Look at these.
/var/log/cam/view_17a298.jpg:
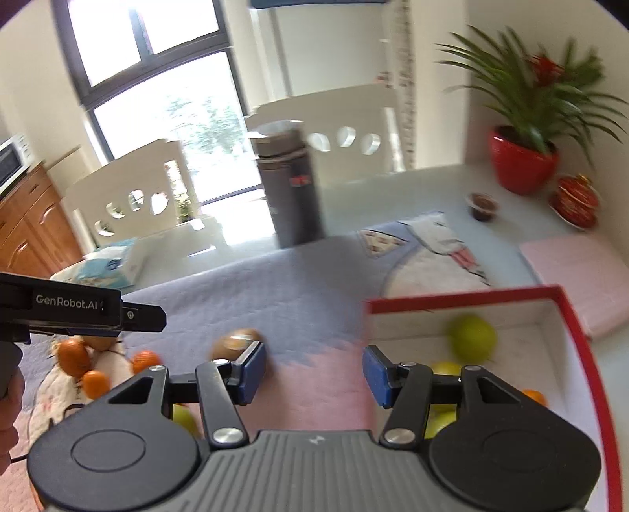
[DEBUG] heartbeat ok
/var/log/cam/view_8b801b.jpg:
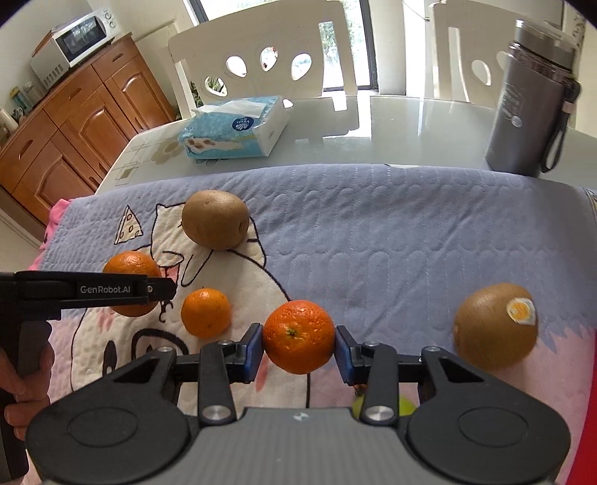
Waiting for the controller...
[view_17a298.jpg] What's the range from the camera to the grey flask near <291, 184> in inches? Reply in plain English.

14.0 in from the camera.

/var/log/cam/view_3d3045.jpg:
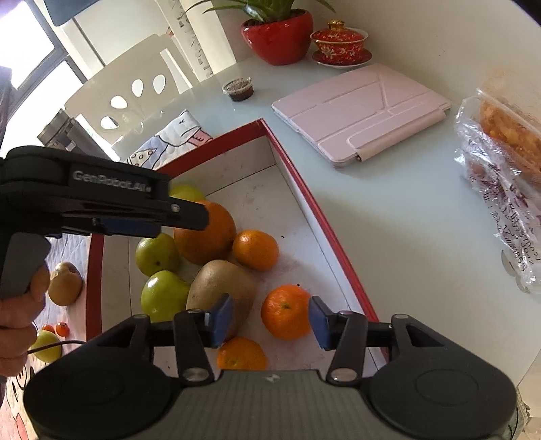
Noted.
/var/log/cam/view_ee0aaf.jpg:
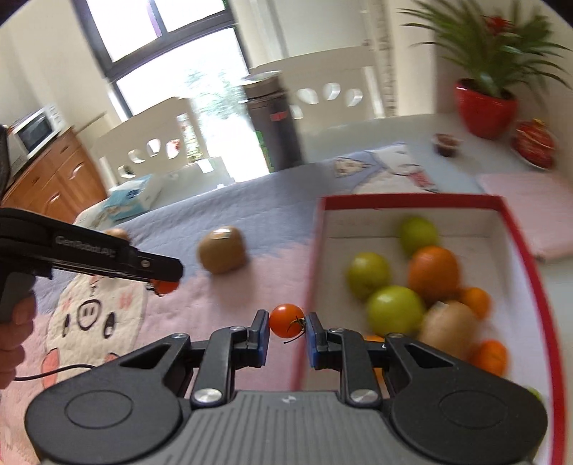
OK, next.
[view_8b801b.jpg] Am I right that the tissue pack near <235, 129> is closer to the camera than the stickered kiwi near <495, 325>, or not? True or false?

False

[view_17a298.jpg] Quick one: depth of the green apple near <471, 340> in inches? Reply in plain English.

9.7 in, roughly.

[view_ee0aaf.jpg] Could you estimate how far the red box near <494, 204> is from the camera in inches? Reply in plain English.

Depth: 9.2 in.

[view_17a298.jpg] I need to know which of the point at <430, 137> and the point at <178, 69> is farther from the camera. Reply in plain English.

It's the point at <178, 69>.

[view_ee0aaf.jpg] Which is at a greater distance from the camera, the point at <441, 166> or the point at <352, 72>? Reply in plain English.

The point at <352, 72> is more distant.

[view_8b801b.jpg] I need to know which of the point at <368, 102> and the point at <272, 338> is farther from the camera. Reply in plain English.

The point at <368, 102>, by depth.

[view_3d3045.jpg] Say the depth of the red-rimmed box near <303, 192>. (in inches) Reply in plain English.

The red-rimmed box near <303, 192> sits about 7.2 in away.

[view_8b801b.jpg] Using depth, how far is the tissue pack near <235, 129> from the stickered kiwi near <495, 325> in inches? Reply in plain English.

Straight line: 13.4 in.

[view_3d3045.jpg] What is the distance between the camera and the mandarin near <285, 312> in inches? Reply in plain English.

It's 6.8 in away.

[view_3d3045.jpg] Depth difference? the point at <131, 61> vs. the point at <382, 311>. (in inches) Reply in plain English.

That's about 10.6 in.

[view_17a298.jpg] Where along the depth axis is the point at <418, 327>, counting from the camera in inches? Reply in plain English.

11.2 in.

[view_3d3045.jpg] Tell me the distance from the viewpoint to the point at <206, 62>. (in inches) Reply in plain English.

Roughly 27.1 in.

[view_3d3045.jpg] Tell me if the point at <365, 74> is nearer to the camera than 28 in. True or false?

True

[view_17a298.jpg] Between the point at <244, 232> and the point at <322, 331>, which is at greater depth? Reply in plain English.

The point at <244, 232> is more distant.

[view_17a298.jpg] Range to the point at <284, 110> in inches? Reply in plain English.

21.8 in from the camera.

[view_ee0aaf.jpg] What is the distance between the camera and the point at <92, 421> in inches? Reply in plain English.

Roughly 1.5 in from the viewpoint.

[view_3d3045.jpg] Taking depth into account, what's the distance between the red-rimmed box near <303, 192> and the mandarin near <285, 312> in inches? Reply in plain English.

I'd say 3.4 in.

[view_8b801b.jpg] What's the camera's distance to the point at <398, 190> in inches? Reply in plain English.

9.3 in from the camera.

